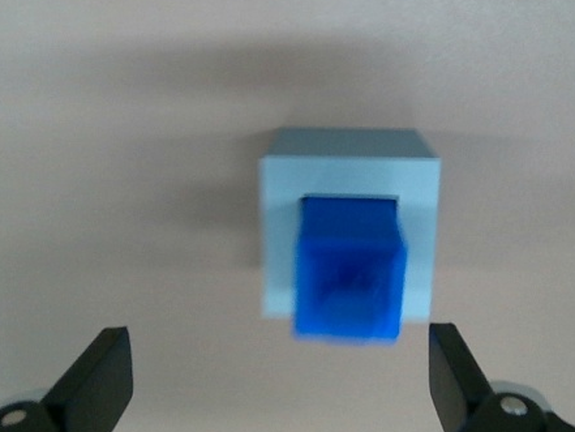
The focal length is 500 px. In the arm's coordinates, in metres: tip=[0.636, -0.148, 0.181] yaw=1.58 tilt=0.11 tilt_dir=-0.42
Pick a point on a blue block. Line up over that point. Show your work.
Blue block: at (352, 248)
Spot straight below the gripper: (299, 243)
Error right in the picture ≈ 0.022 m
Error up in the picture ≈ -0.001 m
Picture right, in the arm's axes = (cos(yaw), sin(yaw)) = (cos(1.58), sin(1.58)) = (-0.009, 1.000)
Picture up, in the arm's axes = (-sin(yaw), cos(yaw)) = (-1.000, -0.009)
Move = error right * picture right + error up * picture up = 0.022 * (-0.009, 1.000) + (-0.001) * (-1.000, -0.009) = (0.001, 0.022) m
New position = tip + move = (0.636, -0.148) + (0.001, 0.022) = (0.637, -0.126) m
Distance to move = sqrt(0.001^2 + 0.022^2) = 0.022 m
Lined up already (within 0.02 m)? 0.022 >= 0.02, so no
